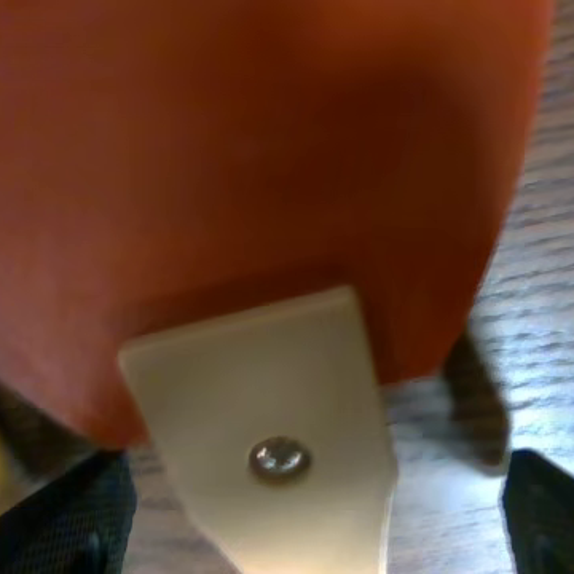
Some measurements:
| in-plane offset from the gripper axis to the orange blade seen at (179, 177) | left: 1.7cm / up: 5.6cm |
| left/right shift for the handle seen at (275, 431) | left: 0.5cm |
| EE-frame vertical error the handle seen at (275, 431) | up: 2.3cm |
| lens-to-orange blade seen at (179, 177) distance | 6.6cm |
